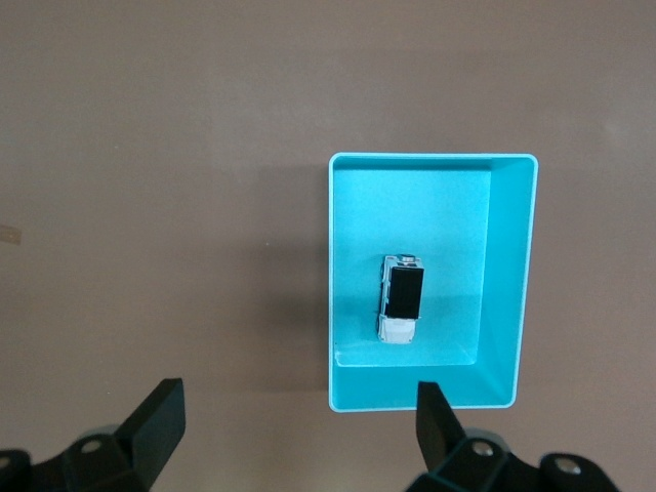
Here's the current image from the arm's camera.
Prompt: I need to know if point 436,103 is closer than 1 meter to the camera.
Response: Yes

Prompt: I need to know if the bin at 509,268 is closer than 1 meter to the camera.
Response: Yes

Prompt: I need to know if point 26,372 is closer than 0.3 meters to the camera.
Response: No

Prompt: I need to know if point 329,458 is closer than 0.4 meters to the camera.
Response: No

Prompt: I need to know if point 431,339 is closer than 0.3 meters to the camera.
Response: No

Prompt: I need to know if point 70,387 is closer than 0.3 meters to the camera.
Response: No

